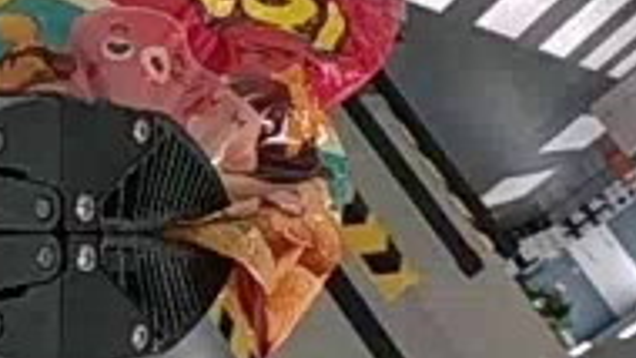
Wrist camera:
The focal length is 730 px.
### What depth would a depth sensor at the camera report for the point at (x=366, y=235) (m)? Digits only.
2.30

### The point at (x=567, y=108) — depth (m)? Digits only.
5.56

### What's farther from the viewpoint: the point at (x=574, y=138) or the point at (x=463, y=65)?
point at (x=574, y=138)

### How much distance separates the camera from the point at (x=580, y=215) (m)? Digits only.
13.44

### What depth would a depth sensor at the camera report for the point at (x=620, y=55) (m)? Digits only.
5.10

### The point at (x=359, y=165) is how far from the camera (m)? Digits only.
2.51

